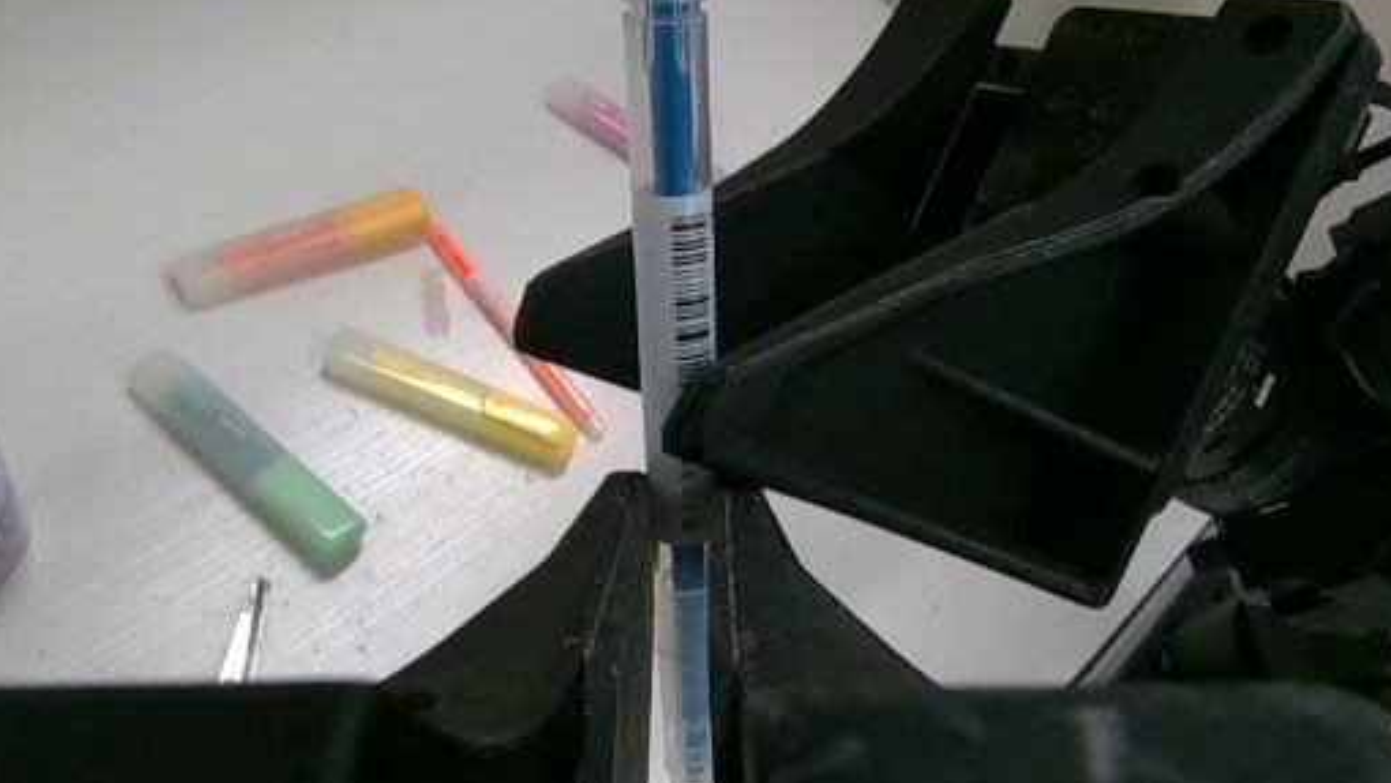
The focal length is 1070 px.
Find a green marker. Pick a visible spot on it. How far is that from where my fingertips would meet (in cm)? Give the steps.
Where the fingertips would meet: pixel (691, 497), depth ≈ 14.9 cm
Green marker: pixel (293, 500), depth ≈ 43.5 cm
Ahead = object depth - fingertip depth = 43.5 - 14.9 = 28.6 cm
Right of the fingertips ≈ -17.4 cm
Down from the fingertips ≈ 3.3 cm
Distance = sqrt(ahead^2 + right^2 + down^2) = sqrt(28.6^2 + (-17.4)^2 + 3.3^2) = 33.6 cm
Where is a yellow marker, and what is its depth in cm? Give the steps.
Position in the image: (462, 405)
Edges: (329, 350), (571, 449)
Size in pixels = sqrt((571 - 329)^2 + (449 - 350)^2) = 261 px
Real size ≈ 11.8 cm
Distance from the camera = focal length * real size / size in pixels = 1070 * 11.8 / 261 = 48.4 cm
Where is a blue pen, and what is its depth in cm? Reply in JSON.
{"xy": [675, 99], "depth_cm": 12.1}
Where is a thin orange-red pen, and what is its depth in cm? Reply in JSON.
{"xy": [456, 257], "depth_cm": 52.8}
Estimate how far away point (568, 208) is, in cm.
57.5
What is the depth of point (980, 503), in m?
0.162
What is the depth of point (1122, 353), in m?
0.171
